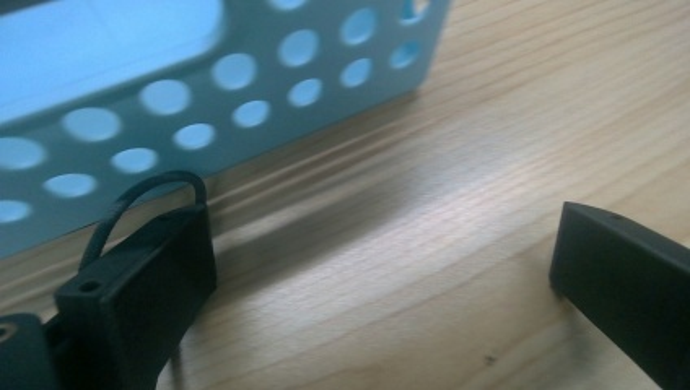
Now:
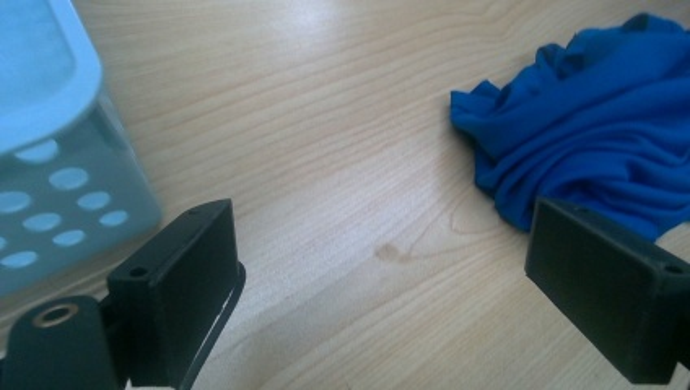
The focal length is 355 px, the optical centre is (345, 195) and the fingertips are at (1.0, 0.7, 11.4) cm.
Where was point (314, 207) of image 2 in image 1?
[592, 90]
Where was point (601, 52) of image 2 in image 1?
out of view
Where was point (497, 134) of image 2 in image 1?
out of view
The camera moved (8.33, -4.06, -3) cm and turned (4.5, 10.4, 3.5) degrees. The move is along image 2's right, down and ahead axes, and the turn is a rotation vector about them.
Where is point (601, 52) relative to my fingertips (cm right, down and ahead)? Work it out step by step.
In image 1: out of view, so can't triangulate
Depth by eye ≈ 16.7 cm
Right of the camera ≈ 12.2 cm
Down from the camera ≈ -6.8 cm
From the fingertips = (right, down, depth) - fingertips = (12.2, -6.8, 16.7) - (1.0, 0.7, 11.4) = (11.2, -7.5, 5.3) cm
Between the fingers? no
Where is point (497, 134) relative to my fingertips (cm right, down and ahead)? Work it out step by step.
In image 1: out of view, so can't triangulate
Depth by eye ≈ 17.4 cm
Right of the camera = (x - centre x) * depth / focal length = (497 - 345) * 17.4 / 355 = 7.5 cm
Down from the camera = (y - centre y) * depth / focal length = (134 - 195) * 17.4 / 355 = -3.0 cm
From the fingertips = (right, down, depth) - fingertips = (7.5, -3.0, 17.4) - (1.0, 0.7, 11.4) = (6.5, -3.7, 6.0) cm
Between the fingers? no
